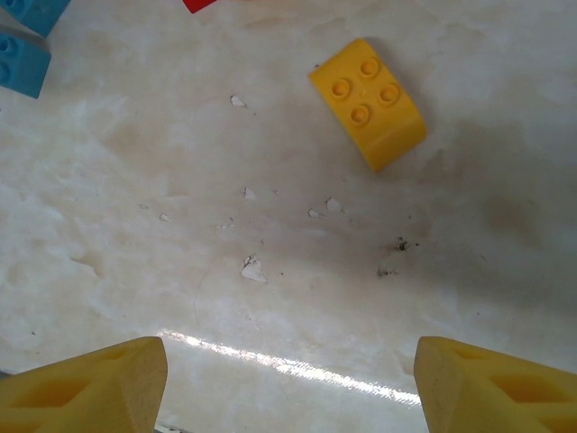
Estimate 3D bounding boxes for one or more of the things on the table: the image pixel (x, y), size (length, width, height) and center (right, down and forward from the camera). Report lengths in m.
1. yellow toy block: [383, 122], [0.058, 0.032, 0.022], [0.039, -0.055, 0.176] m

